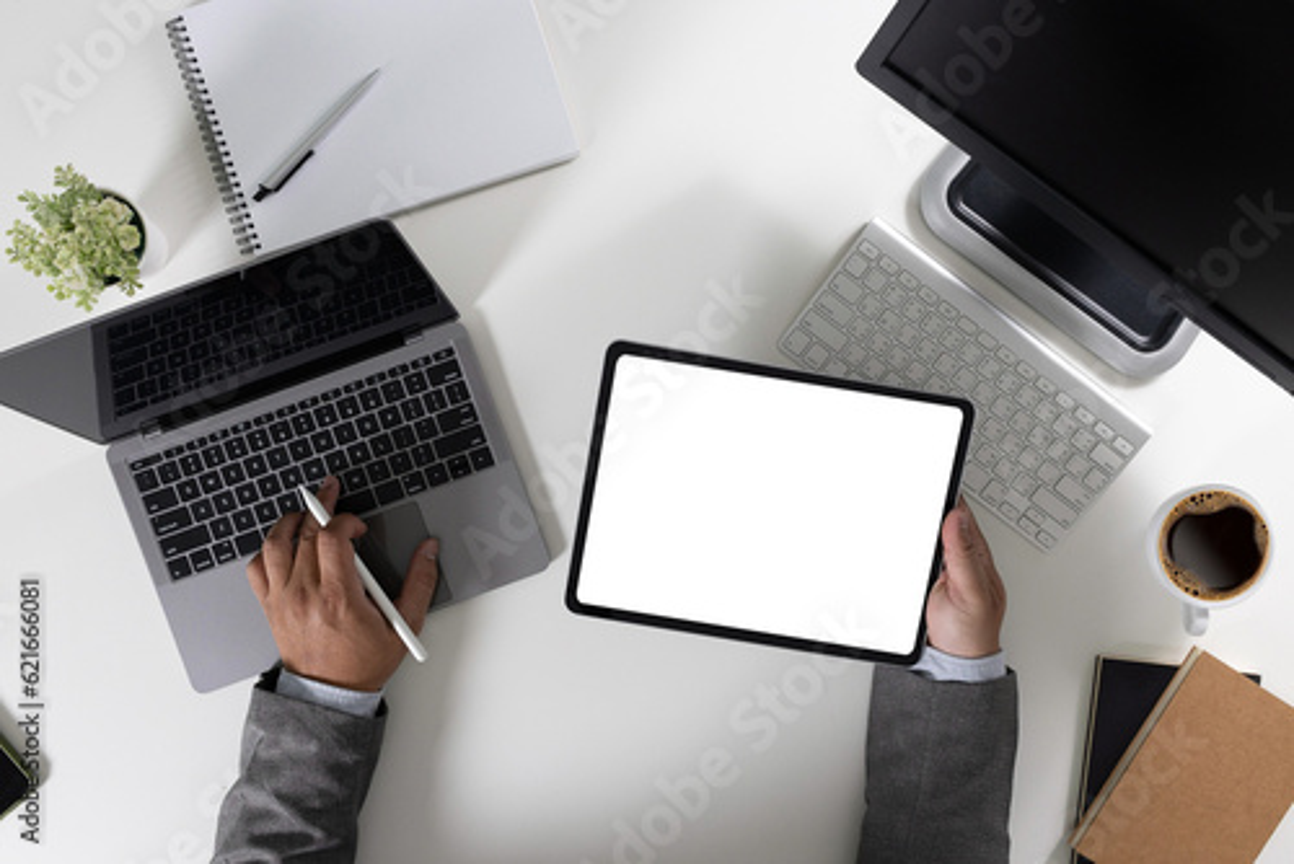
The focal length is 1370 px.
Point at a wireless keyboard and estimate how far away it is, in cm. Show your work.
Pixel: (976, 363)
Edges: (832, 272), (1106, 487)
Span in the image = √((1106 − 832)² + (487 − 272)²) = 348 px
Actual span ≈ 27.2 cm
Distance from the camera = focal length × actual span / span in the image = 1370 × 27.2 / 348 = 107.1 cm
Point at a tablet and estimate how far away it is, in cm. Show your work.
Pixel: (764, 503)
Edges: (588, 482), (940, 523)
Span in the image = √((940 − 588)² + (523 − 482)²) = 354 px
Actual span ≈ 25.4 cm
Distance from the camera = focal length × actual span / span in the image = 1370 × 25.4 / 354 = 98.3 cm
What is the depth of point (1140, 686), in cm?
107.6
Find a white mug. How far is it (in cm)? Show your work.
Pixel: (1178, 591)
Edges: (1202, 635), (1204, 485)
Span in the image = √((1204 − 1202)² + (635 − 485)²) = 150 px
Actual span ≈ 11.7 cm
Distance from the camera = focal length × actual span / span in the image = 1370 × 11.7 / 150 = 106.9 cm
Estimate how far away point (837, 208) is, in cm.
109.5
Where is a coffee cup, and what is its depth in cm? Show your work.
Pixel: (1209, 549)
Edges: (1196, 635), (1220, 485)
Span in the image = √((1220 − 1196)² + (635 − 485)²) = 152 px
Actual span ≈ 11.7 cm
Distance from the camera = focal length × actual span / span in the image = 1370 × 11.7 / 152 = 105.5 cm
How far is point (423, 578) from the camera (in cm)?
107.9
